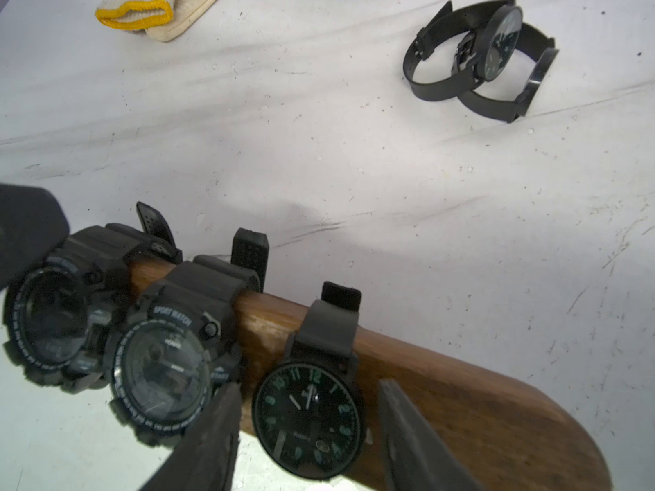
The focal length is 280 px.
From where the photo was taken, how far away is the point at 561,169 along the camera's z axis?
21.1cm

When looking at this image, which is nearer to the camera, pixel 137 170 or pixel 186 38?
pixel 137 170

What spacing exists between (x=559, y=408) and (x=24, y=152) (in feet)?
1.35

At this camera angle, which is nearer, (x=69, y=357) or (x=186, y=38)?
(x=69, y=357)

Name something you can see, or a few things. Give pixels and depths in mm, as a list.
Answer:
- wooden stand (449,395): 99 mm
- green-numbered watch (310,416): 96 mm

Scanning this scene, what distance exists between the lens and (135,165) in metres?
0.23

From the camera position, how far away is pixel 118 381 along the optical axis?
0.315 ft

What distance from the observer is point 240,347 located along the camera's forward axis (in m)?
0.10

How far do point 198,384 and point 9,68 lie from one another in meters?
0.41

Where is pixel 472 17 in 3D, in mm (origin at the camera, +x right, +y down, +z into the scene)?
(104, -153, 204)

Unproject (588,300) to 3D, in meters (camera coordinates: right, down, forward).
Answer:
(0.165, 0.032, 0.190)

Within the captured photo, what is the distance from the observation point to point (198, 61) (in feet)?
0.82

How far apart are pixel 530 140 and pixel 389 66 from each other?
0.12 metres

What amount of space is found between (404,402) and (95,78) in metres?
0.36

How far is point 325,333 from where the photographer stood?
10.2 centimetres

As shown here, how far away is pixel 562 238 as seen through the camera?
20.0 cm

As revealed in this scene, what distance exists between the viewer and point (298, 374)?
9.5 cm

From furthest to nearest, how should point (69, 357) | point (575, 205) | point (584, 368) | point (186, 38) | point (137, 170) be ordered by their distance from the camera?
point (186, 38) → point (137, 170) → point (575, 205) → point (584, 368) → point (69, 357)
